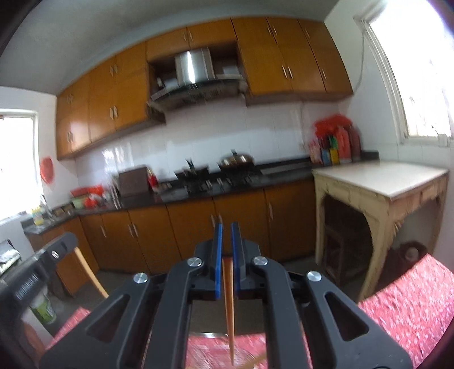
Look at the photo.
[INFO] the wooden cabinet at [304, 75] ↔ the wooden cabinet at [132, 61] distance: 167.2 centimetres
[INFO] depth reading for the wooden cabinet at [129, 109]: 132.3 centimetres
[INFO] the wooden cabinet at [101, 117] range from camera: 133.7 centimetres
